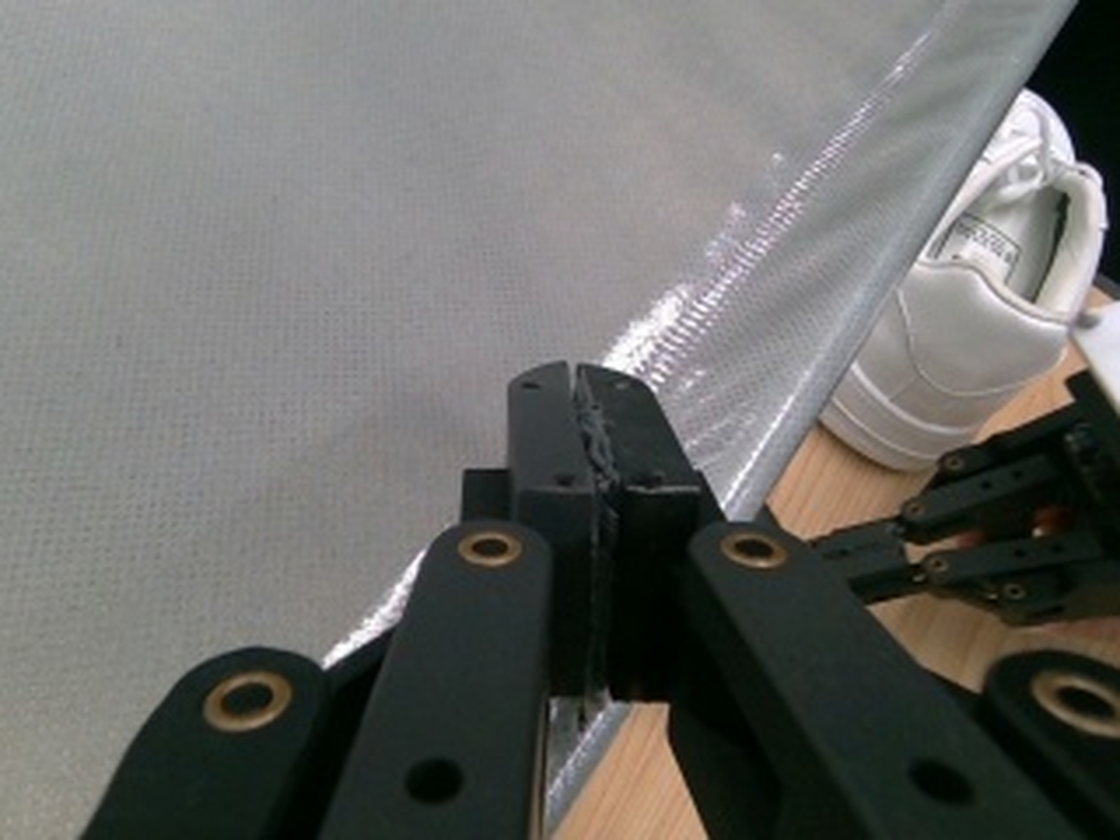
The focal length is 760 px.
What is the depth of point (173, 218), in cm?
13.9
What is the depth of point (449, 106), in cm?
16.4
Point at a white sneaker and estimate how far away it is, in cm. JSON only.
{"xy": [967, 337], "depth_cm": 29.5}
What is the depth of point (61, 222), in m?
0.134
